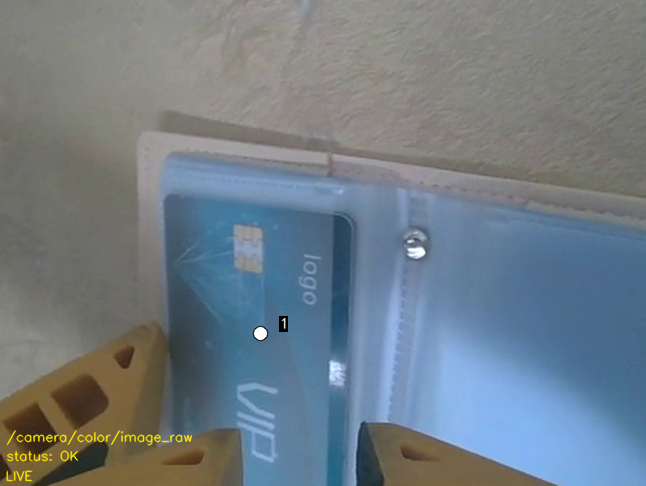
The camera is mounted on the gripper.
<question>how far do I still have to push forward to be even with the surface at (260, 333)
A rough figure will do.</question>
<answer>5 cm.</answer>
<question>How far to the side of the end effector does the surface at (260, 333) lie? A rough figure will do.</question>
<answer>Left 1 cm.</answer>
